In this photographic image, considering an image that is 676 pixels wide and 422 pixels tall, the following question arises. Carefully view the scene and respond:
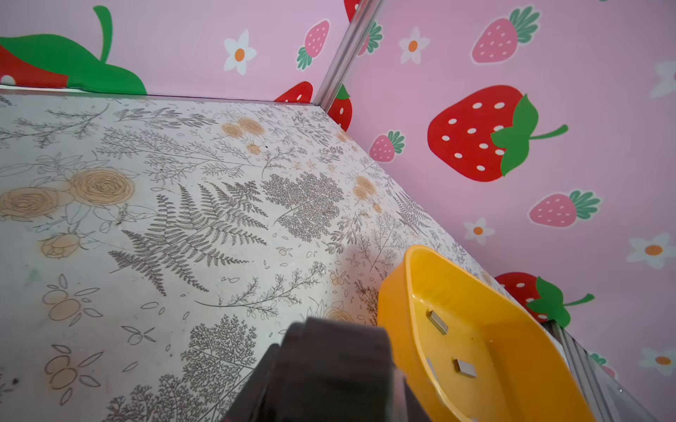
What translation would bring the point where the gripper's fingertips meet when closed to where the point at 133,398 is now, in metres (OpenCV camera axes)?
(-0.110, 0.044, 0.040)

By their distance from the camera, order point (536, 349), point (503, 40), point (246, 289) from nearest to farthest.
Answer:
point (246, 289)
point (536, 349)
point (503, 40)

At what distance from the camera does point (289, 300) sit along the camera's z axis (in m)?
0.222

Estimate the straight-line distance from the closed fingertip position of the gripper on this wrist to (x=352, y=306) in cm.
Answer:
16.9

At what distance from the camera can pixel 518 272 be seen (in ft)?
1.723

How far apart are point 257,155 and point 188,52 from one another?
0.514ft

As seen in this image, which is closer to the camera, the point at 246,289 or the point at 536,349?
the point at 246,289

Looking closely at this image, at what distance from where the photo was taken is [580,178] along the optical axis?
42.2 cm

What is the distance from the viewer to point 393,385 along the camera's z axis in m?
0.069

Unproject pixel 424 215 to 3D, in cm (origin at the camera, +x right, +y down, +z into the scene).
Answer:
(20.7, -1.2, 50.7)

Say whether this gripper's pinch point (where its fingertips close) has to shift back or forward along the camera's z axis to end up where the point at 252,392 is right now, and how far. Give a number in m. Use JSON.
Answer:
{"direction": "back", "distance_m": 0.026}

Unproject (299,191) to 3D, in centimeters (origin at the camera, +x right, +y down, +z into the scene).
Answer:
(-4.1, -3.8, 33.1)

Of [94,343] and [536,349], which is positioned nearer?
[94,343]

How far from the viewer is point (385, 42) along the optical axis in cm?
52.1

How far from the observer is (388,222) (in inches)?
16.03

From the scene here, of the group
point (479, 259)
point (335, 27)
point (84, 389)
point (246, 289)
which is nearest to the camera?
point (84, 389)

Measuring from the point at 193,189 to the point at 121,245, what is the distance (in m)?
0.081

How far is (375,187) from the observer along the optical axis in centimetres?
46.5

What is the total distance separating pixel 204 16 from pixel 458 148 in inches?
19.51

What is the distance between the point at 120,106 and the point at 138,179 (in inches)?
4.14

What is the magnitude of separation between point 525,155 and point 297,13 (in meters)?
0.484

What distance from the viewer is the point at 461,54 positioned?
0.457 metres

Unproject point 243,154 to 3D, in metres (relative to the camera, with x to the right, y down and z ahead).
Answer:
(-0.114, -0.083, 0.316)

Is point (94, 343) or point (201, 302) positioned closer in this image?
point (94, 343)

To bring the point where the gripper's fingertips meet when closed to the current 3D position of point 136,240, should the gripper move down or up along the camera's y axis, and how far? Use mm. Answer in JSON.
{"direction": "up", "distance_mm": 37}

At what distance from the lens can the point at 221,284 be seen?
199mm

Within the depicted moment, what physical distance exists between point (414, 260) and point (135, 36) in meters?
0.401
